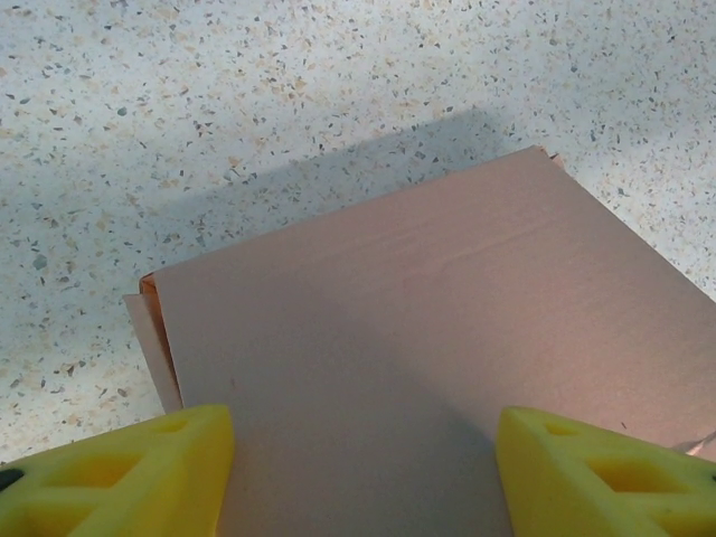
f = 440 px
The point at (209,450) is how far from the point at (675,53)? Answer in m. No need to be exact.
0.31 m
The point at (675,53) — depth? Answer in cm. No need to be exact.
24 cm
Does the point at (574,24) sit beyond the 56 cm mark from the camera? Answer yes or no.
no
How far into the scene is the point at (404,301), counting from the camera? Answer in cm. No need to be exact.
12 cm
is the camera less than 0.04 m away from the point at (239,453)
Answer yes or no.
no
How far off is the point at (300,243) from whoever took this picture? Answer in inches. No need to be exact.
5 in
